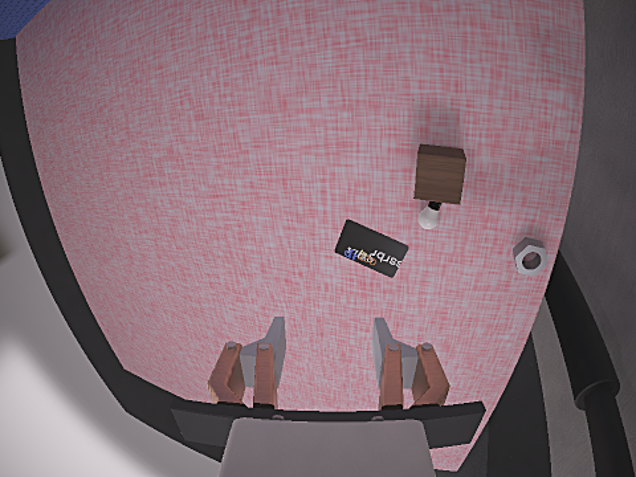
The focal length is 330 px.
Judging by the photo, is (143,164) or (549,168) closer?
(549,168)

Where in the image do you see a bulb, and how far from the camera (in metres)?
[429, 215], 0.346 metres

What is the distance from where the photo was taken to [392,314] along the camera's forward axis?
1.481 ft

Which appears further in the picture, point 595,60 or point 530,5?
point 595,60

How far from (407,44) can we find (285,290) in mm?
378

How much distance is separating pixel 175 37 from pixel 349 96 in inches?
10.27

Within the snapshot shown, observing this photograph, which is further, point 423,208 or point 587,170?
point 587,170

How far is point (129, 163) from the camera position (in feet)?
1.632

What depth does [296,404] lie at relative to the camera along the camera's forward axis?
654 millimetres

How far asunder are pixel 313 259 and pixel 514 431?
2292 mm

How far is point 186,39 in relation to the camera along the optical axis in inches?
14.20

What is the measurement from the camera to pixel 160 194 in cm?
50.1

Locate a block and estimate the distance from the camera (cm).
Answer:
[440,174], 29.6 cm

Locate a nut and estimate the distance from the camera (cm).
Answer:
(535,261), 33.3 cm

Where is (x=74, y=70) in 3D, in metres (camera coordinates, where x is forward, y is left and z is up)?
(0.449, 0.466, 0.319)

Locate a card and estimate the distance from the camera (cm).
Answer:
(370, 248), 41.4 cm

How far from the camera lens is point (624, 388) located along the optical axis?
0.373 meters

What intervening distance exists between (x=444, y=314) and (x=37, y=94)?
3.104ft

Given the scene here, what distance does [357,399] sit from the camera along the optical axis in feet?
1.883

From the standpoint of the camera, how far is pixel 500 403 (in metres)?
1.649

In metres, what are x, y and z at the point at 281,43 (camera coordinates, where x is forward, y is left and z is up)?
(0.329, 0.042, 0.224)
